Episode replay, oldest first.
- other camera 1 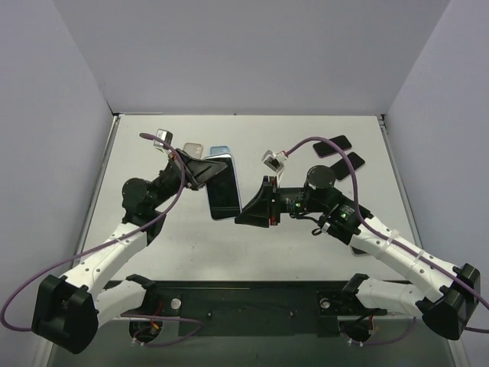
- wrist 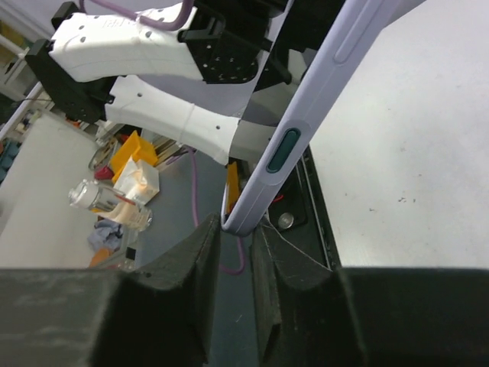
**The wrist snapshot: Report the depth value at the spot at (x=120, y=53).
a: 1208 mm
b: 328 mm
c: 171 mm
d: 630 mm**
b

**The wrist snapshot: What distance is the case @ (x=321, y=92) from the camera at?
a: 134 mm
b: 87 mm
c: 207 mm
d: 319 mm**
b

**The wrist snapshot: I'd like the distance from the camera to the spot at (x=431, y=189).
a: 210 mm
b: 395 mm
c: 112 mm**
b

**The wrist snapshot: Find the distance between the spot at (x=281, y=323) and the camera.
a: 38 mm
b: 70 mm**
b

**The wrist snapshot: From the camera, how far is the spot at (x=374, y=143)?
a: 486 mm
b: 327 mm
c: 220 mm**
a

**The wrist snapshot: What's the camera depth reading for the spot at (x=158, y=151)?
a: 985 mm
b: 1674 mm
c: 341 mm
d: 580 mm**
a

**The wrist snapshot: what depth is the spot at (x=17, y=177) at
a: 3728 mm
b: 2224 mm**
b

